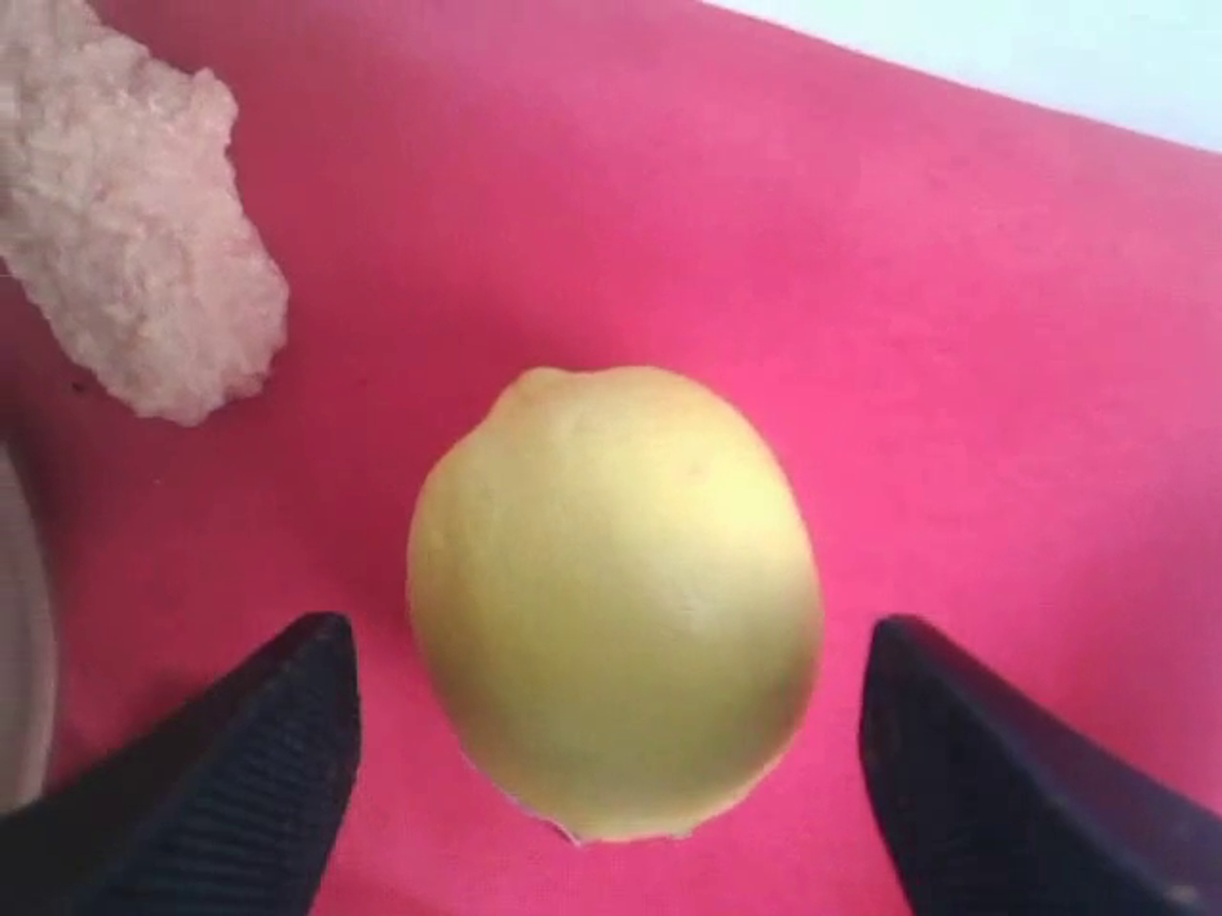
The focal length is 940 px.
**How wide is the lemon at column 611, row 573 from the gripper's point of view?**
0.055 metres

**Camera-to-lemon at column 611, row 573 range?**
0.108 metres

